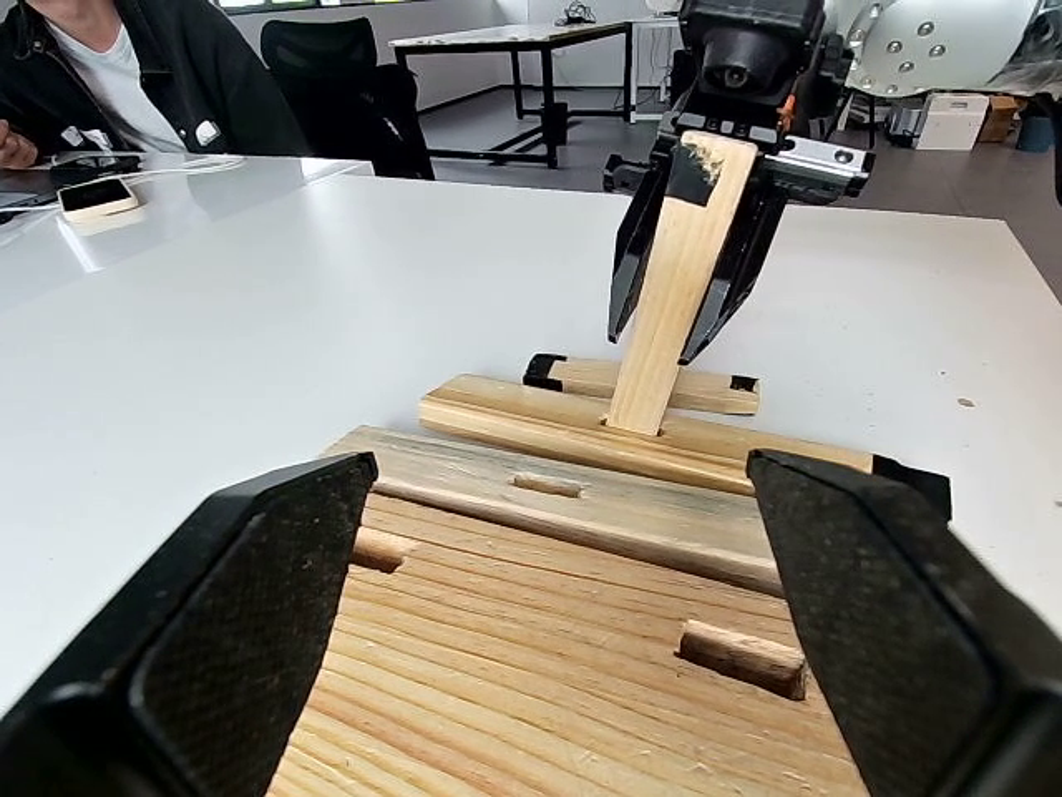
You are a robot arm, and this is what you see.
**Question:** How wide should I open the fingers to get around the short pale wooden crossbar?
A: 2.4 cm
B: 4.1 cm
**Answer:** A

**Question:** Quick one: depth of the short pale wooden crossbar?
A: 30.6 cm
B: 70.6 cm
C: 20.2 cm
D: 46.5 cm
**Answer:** C

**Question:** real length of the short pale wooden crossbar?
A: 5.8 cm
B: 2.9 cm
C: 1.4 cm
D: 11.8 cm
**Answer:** D

